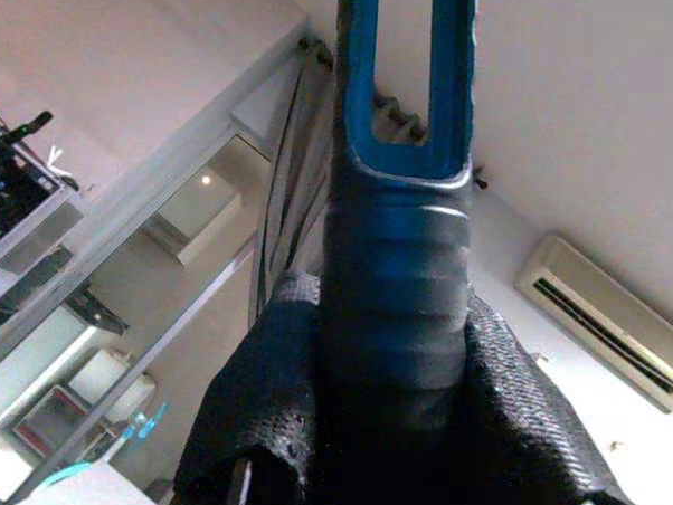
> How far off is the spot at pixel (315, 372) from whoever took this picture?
Looks like 6.3cm.
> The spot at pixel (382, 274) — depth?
Its depth is about 6.1cm.
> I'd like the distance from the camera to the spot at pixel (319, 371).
Around 6.4cm.
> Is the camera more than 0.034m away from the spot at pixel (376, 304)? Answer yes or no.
Yes
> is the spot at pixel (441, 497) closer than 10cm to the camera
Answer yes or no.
Yes
